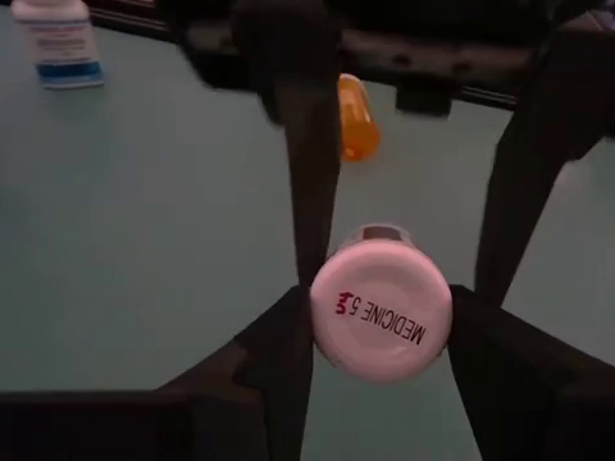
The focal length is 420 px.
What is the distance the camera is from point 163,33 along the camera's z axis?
0.46 meters

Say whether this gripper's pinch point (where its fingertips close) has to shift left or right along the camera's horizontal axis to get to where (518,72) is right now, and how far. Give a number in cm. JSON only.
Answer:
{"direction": "right", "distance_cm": 4.9}

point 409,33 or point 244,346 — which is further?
point 409,33

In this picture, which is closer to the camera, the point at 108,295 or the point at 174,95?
the point at 108,295

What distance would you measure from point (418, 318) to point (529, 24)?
96 millimetres

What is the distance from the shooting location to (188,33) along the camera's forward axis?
150mm

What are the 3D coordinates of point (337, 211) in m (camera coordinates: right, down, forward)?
(0.022, -0.013, 0.290)

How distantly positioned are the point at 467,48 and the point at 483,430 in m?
0.11

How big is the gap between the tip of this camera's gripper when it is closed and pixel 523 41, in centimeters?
9.4

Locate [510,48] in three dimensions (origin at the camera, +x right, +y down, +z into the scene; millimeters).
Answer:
(64, -58, 126)

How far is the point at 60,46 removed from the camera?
1.144 feet

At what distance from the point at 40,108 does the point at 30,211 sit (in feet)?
0.41

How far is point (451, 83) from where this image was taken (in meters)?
0.14

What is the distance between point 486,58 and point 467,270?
163 millimetres

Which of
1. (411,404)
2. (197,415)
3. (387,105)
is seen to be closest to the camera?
(197,415)

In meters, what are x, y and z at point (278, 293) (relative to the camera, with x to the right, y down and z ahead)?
(-0.016, 0.036, 0.238)

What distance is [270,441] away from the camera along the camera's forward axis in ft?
0.21

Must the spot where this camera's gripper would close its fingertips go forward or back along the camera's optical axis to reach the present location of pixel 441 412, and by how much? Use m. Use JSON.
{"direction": "forward", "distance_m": 0.087}

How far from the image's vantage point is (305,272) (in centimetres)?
11.9

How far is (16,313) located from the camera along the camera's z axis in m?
0.22

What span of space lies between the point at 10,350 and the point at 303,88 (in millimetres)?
186

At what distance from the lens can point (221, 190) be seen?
297mm

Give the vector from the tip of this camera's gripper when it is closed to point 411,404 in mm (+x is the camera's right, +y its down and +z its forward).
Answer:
(31, 65, 89)

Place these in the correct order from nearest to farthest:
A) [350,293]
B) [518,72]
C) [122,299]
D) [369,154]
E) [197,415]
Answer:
[197,415] → [350,293] → [518,72] → [122,299] → [369,154]

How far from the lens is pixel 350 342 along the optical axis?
99mm

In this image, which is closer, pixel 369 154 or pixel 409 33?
pixel 409 33

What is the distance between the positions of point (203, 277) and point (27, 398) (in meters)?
0.21
